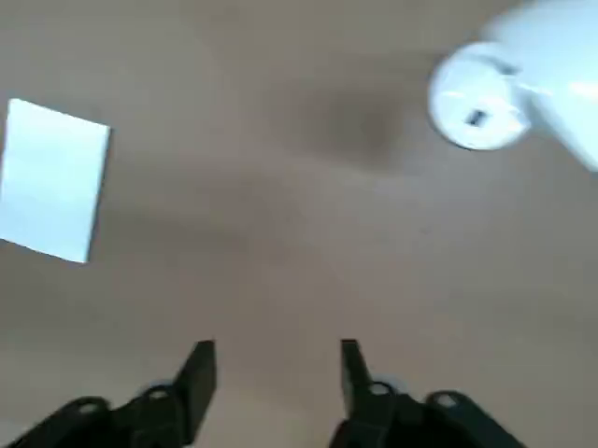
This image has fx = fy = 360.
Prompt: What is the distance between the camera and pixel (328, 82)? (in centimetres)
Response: 49.4

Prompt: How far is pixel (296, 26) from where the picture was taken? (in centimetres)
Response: 48.2

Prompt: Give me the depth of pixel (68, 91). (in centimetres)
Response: 51.8

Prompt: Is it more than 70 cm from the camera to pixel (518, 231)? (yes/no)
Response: No.

